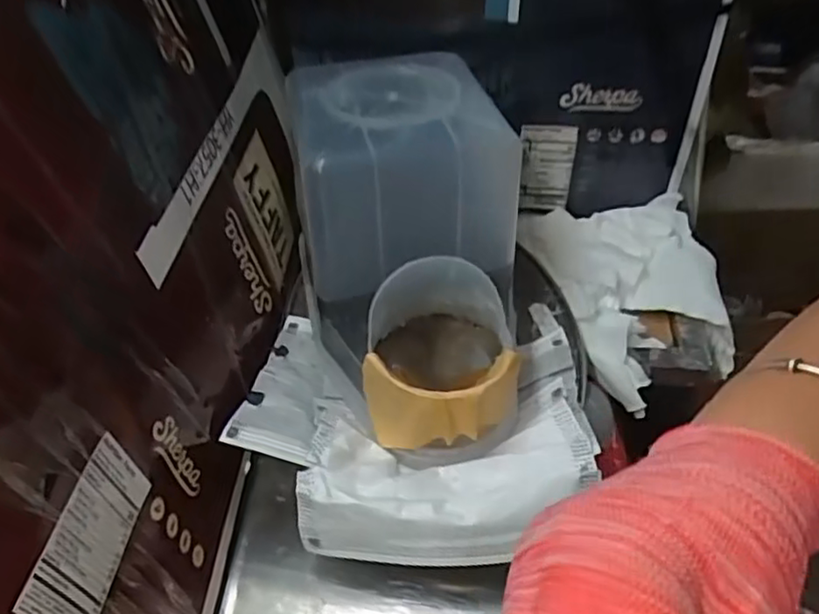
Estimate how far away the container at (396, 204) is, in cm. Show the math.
Endpoints: (359, 61), (359, 391)
Real span ≈ 23.1 cm
Span in the image = 391 - 61 = 330 px
Focal length ≈ 670 px
Depth = focal length · real span / span in the image = 670 · 23.1 / 330 = 46.9 cm
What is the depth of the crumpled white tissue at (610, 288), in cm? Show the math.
Endpoints: (528, 214), (640, 418)
Real span ≈ 18.4 cm
Span in the image = √((640 - 528)² + (418 - 214)²) = 233 px
Depth = focal length · real span / span in the image = 670 · 18.4 / 233 = 52.9 cm
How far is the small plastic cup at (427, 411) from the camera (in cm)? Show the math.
Endpoints: (441, 255), (441, 465)
Real span ≈ 12.6 cm
Span in the image = 465 - 255 = 210 px
Depth = focal length · real span / span in the image = 670 · 12.6 / 210 = 40.2 cm
